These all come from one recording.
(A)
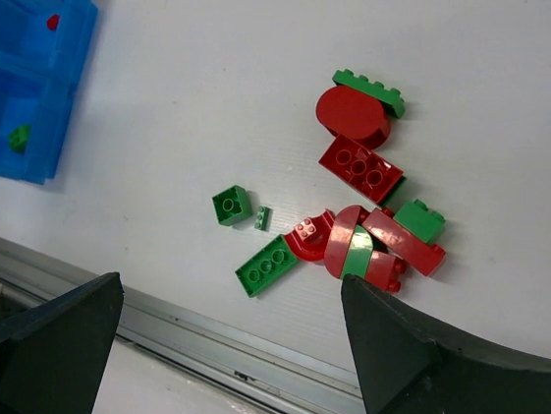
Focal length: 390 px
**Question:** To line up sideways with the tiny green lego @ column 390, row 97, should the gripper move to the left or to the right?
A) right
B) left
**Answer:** A

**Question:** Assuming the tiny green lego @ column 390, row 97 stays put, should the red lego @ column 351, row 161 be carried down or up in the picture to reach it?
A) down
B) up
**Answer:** B

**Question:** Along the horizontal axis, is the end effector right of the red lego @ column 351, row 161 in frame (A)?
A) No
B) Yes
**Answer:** A

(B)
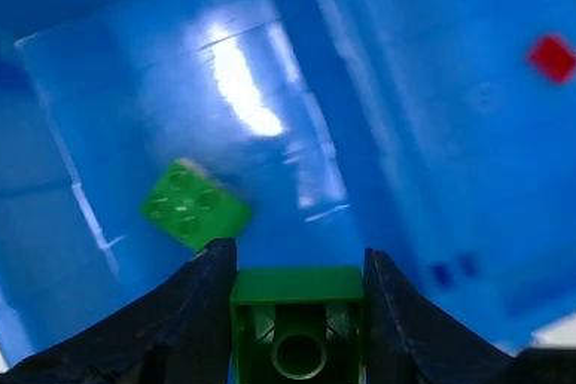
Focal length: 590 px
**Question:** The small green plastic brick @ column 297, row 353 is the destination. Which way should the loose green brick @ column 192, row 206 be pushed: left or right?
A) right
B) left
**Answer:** A

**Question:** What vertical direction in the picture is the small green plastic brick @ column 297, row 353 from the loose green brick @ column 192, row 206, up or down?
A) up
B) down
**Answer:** B

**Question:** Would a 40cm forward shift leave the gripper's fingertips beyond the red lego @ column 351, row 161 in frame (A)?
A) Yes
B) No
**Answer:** A

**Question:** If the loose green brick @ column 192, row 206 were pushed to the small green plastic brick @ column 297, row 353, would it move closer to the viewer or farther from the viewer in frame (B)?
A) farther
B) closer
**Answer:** B

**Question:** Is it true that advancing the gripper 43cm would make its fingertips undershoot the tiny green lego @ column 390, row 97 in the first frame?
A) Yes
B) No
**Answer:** B

